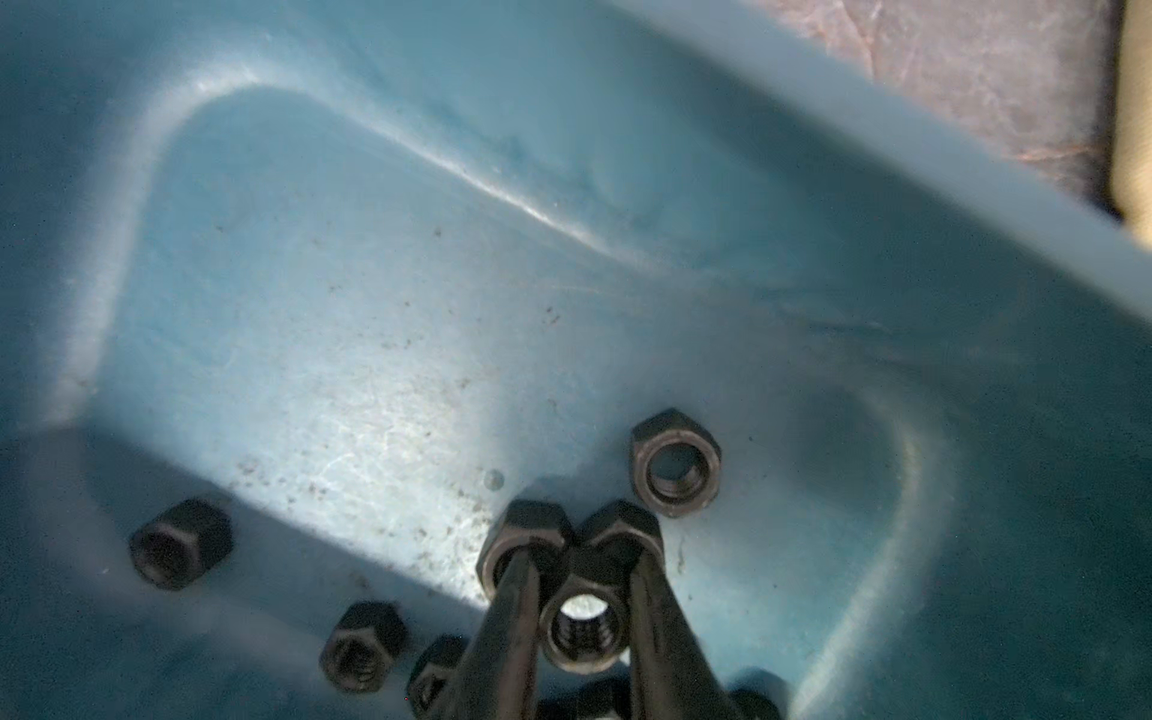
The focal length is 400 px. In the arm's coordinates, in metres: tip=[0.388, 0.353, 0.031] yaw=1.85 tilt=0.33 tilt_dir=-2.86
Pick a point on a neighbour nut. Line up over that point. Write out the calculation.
Neighbour nut: pixel (582, 626)
Spot straight below the gripper: (578, 583)
Gap right in the picture ~ 0.000 m
Gap up in the picture ~ -0.006 m
Picture right, in the arm's axes = (cos(yaw), sin(yaw)) = (cos(1.85), sin(1.85)) = (-0.276, 0.961)
Picture up, in the arm's axes = (-sin(yaw), cos(yaw)) = (-0.961, -0.276)
Move = gap right * picture right + gap up * picture up = 0.000 * (-0.276, 0.961) + (-0.006) * (-0.961, -0.276) = (0.006, 0.002) m
Target = tip + move = (0.388, 0.353) + (0.006, 0.002) = (0.394, 0.355) m
Length of the move = sqrt(0.006**2 + 0.002**2) = 0.006 m
Lined up before the move (within 0.02 m)? 0.006 < 0.02, so yes
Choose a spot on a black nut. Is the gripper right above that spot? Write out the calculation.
Black nut: pixel (366, 641)
Spot straight below the gripper: (578, 583)
Gap right in the picture ~ -0.056 m
Gap up in the picture ~ -0.020 m
Picture right, in the arm's axes = (cos(yaw), sin(yaw)) = (cos(1.85), sin(1.85)) = (-0.276, 0.961)
Picture up, in the arm's axes = (-sin(yaw), cos(yaw)) = (-0.961, -0.276)
Move = gap right * picture right + gap up * picture up = -0.056 * (-0.276, 0.961) + (-0.020) * (-0.961, -0.276) = (0.035, -0.048) m
Target = tip + move = (0.388, 0.353) + (0.035, -0.048) = (0.423, 0.305) m
Length of the move = sqrt(0.035**2 + (-0.048)**2) = 0.059 m
Lined up (within 0.02 m)? 0.059 >= 0.02, so no
